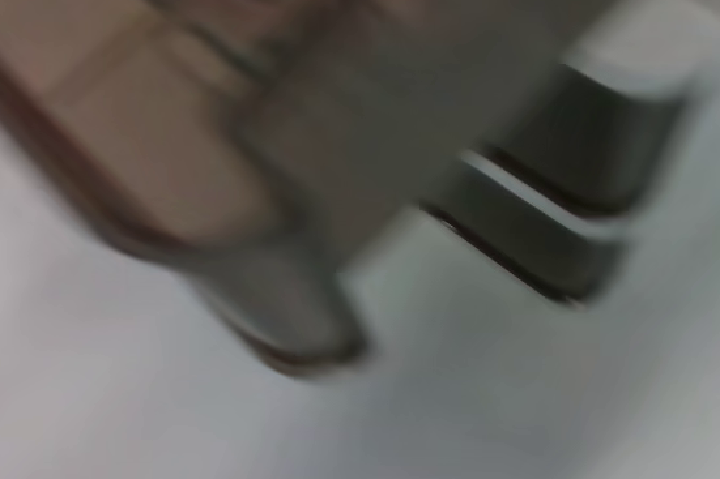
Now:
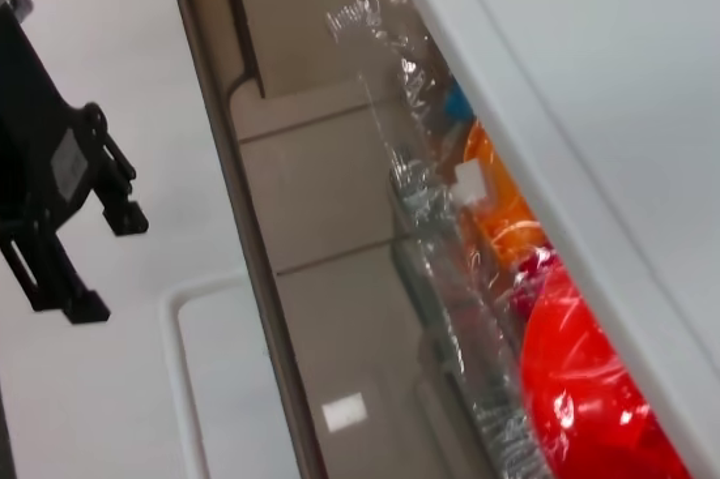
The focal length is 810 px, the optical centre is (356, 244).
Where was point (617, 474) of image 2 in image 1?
out of view
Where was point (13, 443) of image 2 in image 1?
out of view
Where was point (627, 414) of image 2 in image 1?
out of view
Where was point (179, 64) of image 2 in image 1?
out of view
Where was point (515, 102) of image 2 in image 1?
out of view
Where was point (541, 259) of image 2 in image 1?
out of view
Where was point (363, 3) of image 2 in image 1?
out of view
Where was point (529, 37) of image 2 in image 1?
out of view
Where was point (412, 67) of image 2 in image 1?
out of view
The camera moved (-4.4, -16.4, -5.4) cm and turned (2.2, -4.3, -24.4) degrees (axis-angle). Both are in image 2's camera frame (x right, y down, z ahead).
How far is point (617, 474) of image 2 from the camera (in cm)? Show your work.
Match in image 1: out of view, so can't triangulate
Depth by eye ≈ 23.5 cm
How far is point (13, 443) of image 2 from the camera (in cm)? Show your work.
Match in image 1: out of view, so can't triangulate
Depth by eye ≈ 48.0 cm
